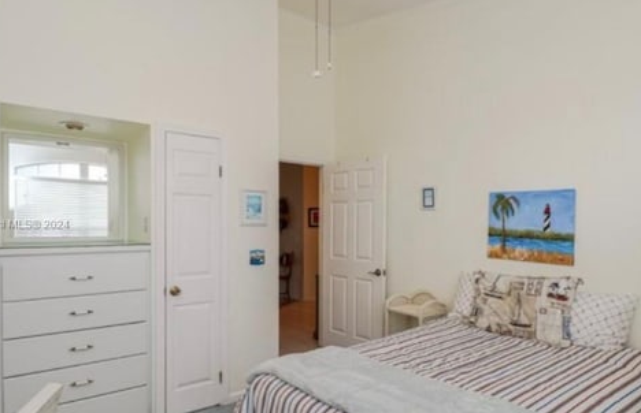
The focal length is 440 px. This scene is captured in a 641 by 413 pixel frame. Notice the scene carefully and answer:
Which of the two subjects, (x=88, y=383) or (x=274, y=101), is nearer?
(x=88, y=383)

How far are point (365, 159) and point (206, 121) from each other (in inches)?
66.3

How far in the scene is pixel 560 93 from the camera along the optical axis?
3.18 m

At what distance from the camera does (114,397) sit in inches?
114

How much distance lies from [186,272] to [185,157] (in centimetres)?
84

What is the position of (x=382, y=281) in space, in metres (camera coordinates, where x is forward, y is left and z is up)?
(4.17, -0.60, -0.72)

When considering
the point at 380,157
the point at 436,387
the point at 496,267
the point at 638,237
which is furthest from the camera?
the point at 380,157

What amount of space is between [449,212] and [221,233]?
1.94 metres

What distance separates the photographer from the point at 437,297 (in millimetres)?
3835

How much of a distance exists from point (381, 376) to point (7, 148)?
297 centimetres

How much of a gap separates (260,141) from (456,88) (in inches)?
68.7

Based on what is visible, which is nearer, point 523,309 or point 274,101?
point 523,309

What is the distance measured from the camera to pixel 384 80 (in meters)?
4.37

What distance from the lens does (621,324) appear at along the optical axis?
2712 millimetres

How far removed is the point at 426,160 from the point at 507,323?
1.61 meters

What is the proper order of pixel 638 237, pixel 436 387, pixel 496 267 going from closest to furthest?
pixel 436 387
pixel 638 237
pixel 496 267

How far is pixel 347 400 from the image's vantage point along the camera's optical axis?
1767 millimetres

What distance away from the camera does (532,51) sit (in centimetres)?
336

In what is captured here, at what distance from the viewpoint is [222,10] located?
351 centimetres

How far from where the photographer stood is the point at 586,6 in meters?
3.09

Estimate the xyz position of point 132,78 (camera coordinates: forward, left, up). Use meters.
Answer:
(3.07, 1.27, 0.86)

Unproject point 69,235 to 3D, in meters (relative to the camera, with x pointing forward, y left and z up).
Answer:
(3.39, 1.90, -0.23)

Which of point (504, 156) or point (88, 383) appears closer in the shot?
point (88, 383)
